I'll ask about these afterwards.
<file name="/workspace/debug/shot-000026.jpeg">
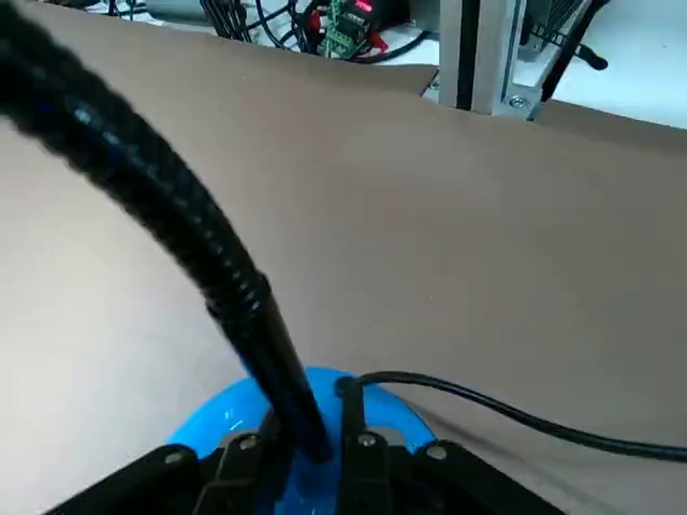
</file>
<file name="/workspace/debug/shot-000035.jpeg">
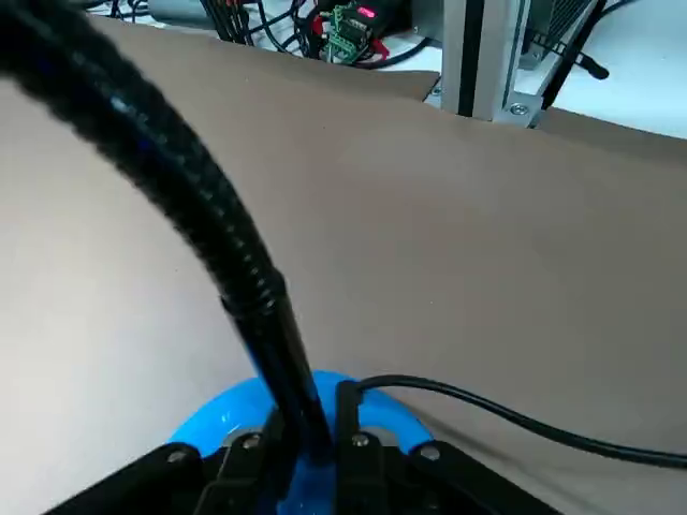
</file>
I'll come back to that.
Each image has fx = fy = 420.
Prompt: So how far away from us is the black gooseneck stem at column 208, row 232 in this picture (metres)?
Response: about 0.055 meters

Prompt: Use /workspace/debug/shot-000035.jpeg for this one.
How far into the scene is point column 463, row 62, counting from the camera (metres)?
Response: about 0.257 meters

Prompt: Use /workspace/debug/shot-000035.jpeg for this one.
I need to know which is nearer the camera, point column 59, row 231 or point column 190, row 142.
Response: point column 190, row 142

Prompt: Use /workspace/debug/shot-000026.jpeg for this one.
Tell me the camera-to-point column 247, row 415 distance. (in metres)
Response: about 0.181 meters

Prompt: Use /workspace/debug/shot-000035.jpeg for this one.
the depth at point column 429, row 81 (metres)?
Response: about 0.322 meters

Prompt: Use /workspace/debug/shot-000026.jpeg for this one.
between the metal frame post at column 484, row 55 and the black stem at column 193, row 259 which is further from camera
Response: the metal frame post

